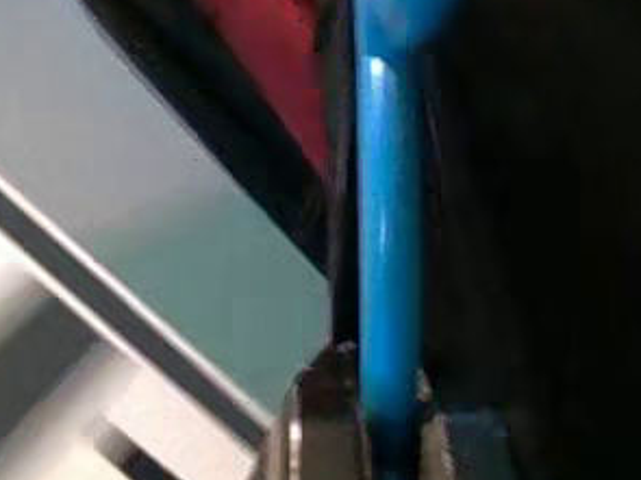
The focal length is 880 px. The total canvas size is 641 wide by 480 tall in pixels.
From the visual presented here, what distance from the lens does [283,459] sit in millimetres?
78

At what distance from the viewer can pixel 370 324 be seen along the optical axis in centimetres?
8.5

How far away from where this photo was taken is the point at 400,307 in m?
0.08

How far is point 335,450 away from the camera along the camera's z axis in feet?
0.26

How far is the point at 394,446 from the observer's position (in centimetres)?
8.4

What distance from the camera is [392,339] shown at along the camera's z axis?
84 millimetres

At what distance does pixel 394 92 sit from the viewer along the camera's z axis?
0.08 m
